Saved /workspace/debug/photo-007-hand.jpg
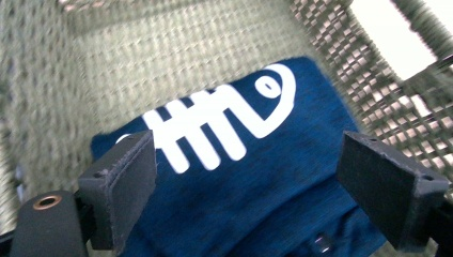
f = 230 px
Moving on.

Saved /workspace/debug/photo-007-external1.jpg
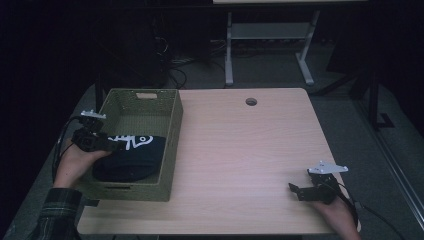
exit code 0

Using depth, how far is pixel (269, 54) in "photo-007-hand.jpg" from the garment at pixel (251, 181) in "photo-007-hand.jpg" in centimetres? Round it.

It comes to 15 cm.

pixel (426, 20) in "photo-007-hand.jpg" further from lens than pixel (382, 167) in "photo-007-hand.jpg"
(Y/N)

Y

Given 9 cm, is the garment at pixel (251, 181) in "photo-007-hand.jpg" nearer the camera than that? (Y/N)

N

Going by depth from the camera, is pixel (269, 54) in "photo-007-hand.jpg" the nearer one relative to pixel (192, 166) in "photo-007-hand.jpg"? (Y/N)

N

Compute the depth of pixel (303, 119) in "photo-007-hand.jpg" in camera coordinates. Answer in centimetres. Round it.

About 23 cm from the camera.

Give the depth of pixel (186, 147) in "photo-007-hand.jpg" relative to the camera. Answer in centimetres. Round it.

It's 22 cm away.

